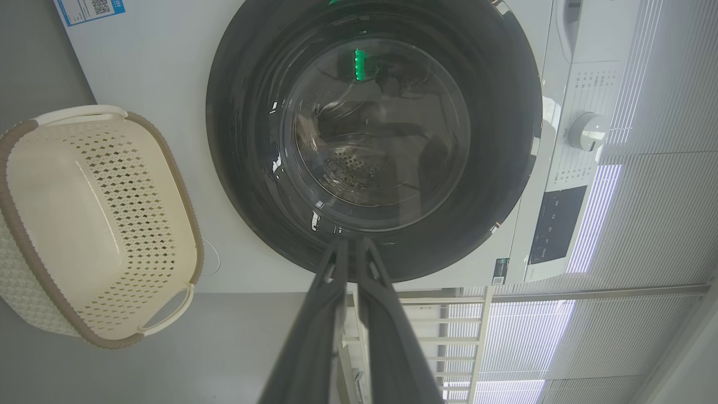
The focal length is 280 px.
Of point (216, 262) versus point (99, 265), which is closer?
point (99, 265)

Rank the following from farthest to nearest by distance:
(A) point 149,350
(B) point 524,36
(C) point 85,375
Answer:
(A) point 149,350, (C) point 85,375, (B) point 524,36

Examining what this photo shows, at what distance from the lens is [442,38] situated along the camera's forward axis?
0.35 m

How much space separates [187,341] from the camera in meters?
0.64

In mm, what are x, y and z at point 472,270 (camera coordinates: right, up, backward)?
(217, -104, -538)

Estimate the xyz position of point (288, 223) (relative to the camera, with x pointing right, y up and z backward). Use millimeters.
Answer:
(-128, -11, -481)

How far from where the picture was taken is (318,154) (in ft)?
1.51

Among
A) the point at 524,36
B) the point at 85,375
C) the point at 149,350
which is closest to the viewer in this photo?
the point at 524,36

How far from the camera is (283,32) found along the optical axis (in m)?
0.35

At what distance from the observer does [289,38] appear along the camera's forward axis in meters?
0.35

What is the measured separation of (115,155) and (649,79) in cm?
93.9

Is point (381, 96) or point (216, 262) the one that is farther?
point (216, 262)

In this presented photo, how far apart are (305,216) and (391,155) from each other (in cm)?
18.3

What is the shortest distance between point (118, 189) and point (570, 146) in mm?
751

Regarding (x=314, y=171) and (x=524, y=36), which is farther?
(x=314, y=171)

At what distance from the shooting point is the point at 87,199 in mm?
437

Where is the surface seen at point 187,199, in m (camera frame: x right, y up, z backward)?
(-0.307, 0.032, -0.477)

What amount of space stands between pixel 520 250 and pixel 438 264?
0.17 m

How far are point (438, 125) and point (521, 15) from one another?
6.73 inches

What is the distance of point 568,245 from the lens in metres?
0.51

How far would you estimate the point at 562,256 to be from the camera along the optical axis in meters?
0.52

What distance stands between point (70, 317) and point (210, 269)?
29.4 centimetres

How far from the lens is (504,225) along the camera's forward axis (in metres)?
0.49
